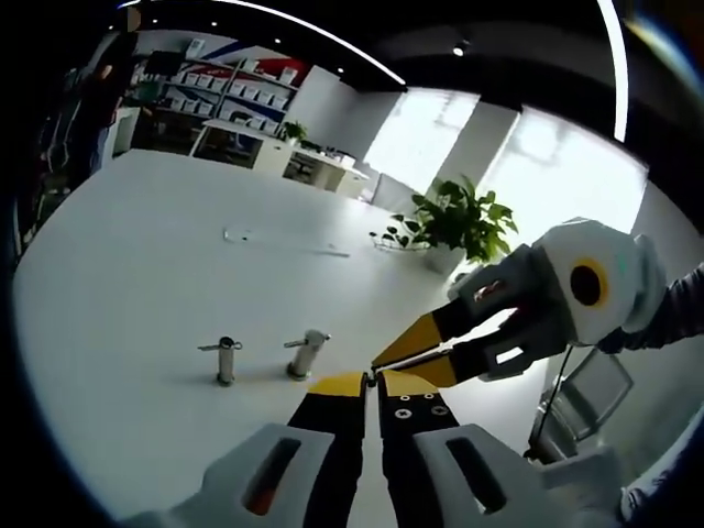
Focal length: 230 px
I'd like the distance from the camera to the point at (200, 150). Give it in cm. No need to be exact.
309 cm
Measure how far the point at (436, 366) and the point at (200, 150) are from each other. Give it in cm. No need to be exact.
489 cm
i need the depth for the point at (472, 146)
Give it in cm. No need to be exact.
245 cm
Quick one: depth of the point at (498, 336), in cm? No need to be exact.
13 cm
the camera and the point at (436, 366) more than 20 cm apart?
No
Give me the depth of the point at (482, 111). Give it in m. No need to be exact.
2.31 m
